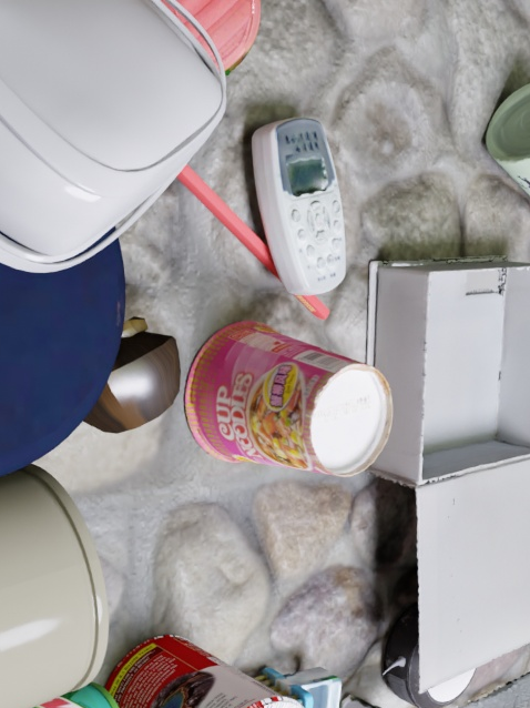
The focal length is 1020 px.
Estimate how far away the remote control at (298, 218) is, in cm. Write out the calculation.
Opposite edges: (283, 120), (317, 294)
True size across the view ≈ 11.6 cm
Size in the image = √((317 - 283)² + (294 - 120)²) = 177 px
Depth = focal length · true size / size in the image = 1020 · 11.6 / 177 = 66.8 cm
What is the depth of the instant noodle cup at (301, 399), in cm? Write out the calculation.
Opposite edges: (183, 399), (392, 399)
True size across the view ≈ 13.3 cm
Size in the image = 392 - 183 = 209 px
Depth = focal length · true size / size in the image = 1020 · 13.3 / 209 = 64.9 cm
